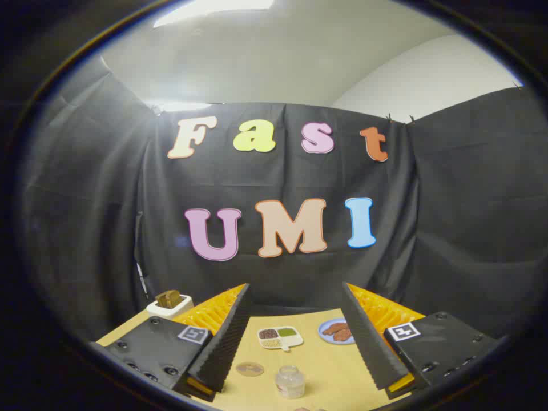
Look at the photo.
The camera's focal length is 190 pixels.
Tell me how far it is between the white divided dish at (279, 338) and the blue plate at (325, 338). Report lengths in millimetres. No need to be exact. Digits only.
165
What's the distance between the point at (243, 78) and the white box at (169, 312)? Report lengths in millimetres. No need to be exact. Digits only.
2206
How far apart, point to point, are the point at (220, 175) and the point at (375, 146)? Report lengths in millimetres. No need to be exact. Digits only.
947
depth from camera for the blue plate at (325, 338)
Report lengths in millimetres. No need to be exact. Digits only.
485
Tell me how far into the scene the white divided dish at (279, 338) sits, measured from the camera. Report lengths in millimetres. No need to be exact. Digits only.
519
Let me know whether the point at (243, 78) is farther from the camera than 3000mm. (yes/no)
No
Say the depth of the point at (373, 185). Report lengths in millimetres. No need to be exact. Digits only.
944
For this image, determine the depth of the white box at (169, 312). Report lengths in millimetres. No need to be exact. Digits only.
472
